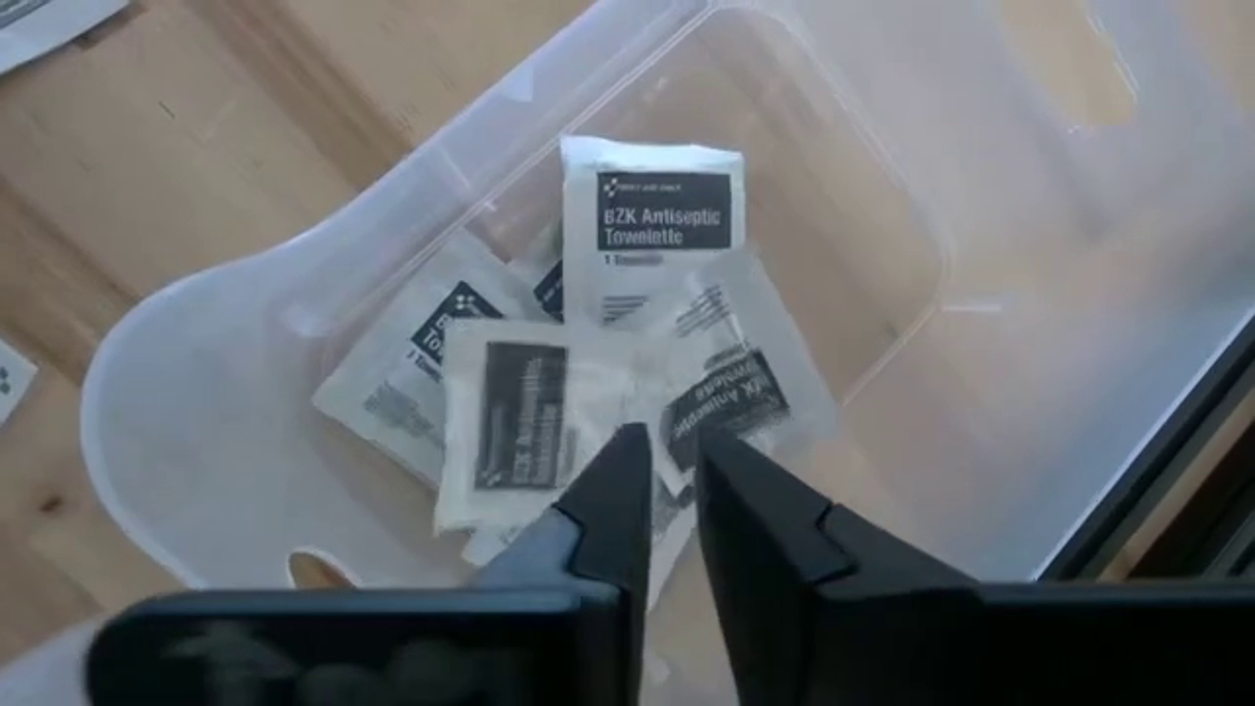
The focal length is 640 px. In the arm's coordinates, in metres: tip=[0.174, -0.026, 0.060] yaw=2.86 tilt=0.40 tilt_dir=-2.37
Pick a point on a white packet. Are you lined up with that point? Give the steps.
White packet: pixel (652, 195)
Where the gripper would land: (621, 417)
Gap right in the picture ~ 0.008 m
Gap up in the picture ~ 0.058 m
Picture right, in the arm's axes = (cos(yaw), sin(yaw)) = (cos(2.86), sin(2.86)) = (-0.961, 0.278)
Picture up, in the arm's axes = (-sin(yaw), cos(yaw)) = (-0.278, -0.961)
Move = gap right * picture right + gap up * picture up = 0.008 * (-0.961, 0.278) + 0.058 * (-0.278, -0.961) = (-0.024, -0.054) m
Target = tip + move = (0.174, -0.026) + (-0.024, -0.054) = (0.150, -0.080) m
Distance to move = sqrt((-0.024)**2 + (-0.054)**2) = 0.059 m
Lined up (within 0.02 m)? 0.059 >= 0.02, so no
